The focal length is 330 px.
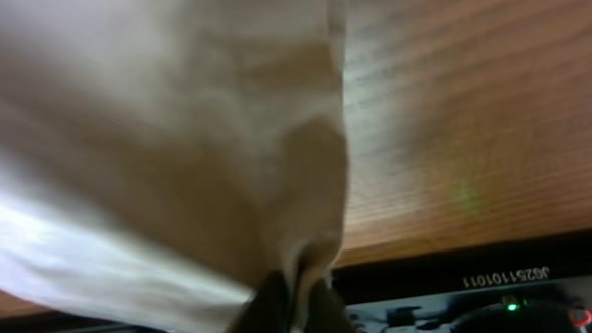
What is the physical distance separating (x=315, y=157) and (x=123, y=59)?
87mm

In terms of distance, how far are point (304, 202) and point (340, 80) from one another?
0.07 meters

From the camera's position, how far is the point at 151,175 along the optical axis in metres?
0.16

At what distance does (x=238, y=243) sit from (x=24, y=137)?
0.11m

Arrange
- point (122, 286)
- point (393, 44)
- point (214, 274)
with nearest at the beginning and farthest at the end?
point (393, 44), point (214, 274), point (122, 286)

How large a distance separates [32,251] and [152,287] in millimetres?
77

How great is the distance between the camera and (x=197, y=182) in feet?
0.54

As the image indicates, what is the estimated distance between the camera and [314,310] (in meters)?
0.07

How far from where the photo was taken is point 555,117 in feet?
0.45

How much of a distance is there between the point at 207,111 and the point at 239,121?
0.01 metres

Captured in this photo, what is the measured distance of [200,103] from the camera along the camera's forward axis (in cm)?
13.3

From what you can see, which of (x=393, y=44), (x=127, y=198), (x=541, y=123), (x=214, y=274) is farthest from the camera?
(x=214, y=274)

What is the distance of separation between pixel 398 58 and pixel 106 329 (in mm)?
322

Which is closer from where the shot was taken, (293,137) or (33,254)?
(293,137)

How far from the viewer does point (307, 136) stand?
0.14 m

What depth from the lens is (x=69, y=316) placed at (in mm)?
283

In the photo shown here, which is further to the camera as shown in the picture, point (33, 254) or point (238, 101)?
point (33, 254)

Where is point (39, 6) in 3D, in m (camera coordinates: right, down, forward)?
(-0.085, -0.053, 0.108)

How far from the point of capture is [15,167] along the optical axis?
0.16 m

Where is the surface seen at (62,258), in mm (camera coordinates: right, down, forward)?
(-150, 59, 207)

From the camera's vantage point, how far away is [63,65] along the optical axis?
123 mm

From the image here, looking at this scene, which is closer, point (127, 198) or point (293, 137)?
point (293, 137)

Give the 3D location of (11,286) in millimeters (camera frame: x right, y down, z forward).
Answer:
(-209, 88, 236)
